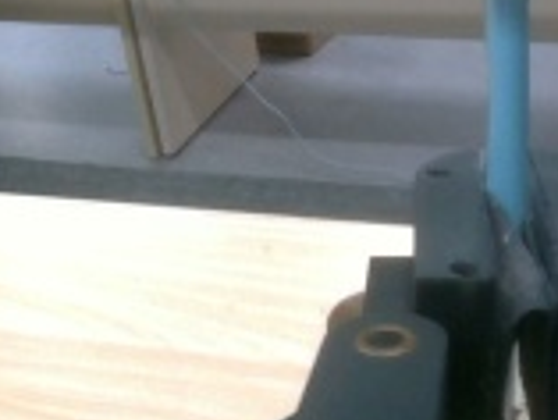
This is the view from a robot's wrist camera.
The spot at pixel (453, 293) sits 7.8 cm from the camera.
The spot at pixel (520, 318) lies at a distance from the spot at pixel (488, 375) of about 0.7 cm.
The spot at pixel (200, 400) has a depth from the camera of 35.5 cm.
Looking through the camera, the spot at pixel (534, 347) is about 8.1 cm away.
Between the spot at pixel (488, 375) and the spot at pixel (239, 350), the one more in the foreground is the spot at pixel (488, 375).
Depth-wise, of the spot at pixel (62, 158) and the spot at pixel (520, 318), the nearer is the spot at pixel (520, 318).
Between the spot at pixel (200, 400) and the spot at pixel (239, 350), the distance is 3.3 cm.
